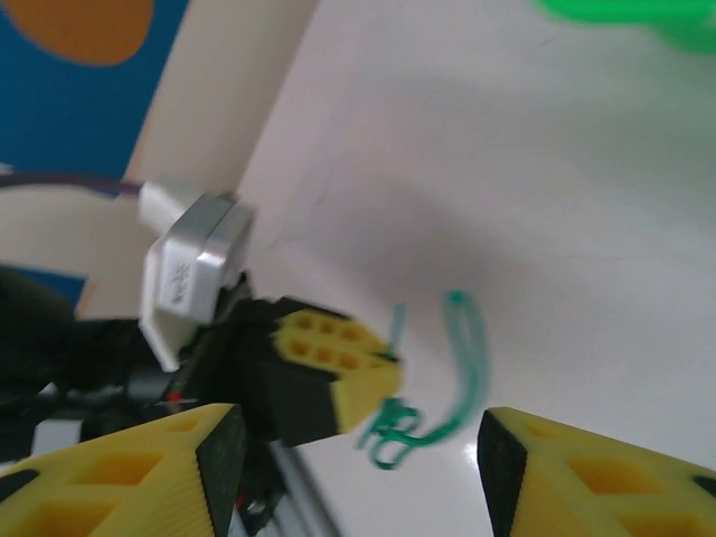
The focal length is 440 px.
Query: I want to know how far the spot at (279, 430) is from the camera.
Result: About 21.2 centimetres.
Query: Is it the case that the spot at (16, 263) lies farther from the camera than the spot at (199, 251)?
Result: Yep.
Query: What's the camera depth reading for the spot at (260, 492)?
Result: About 40.3 centimetres.
